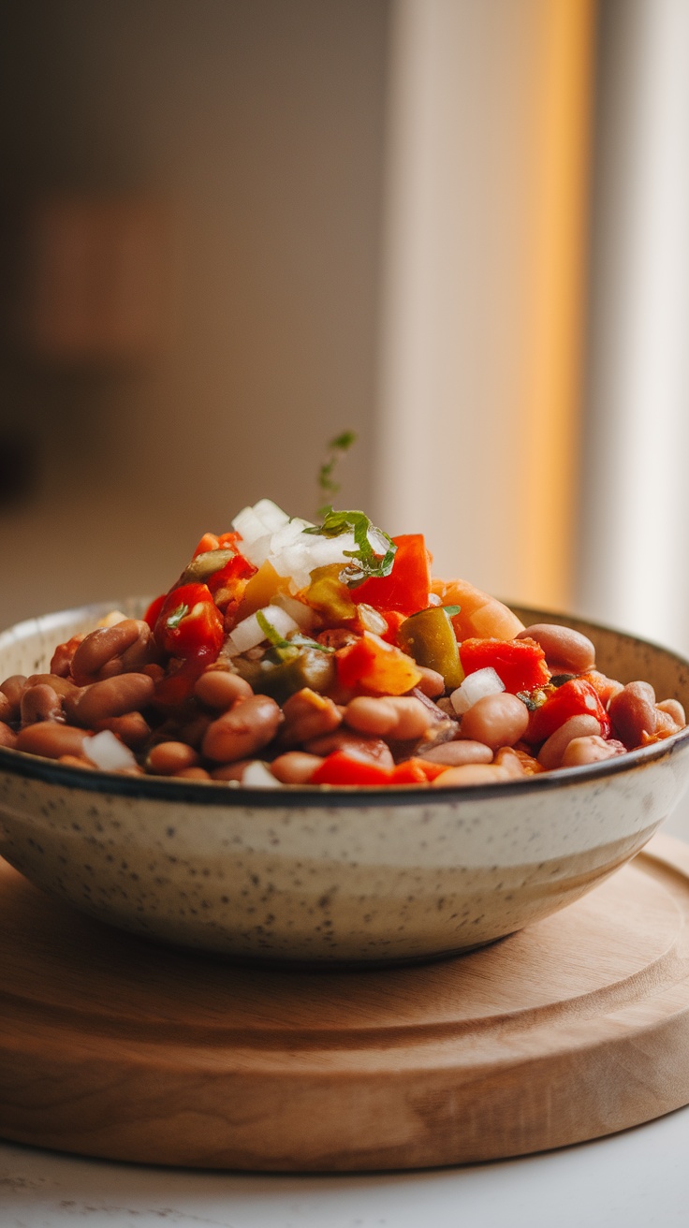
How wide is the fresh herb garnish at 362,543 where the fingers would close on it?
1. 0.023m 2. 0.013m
2. 0.013m

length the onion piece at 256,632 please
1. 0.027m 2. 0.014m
2. 0.014m

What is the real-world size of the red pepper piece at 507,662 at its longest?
0.019m

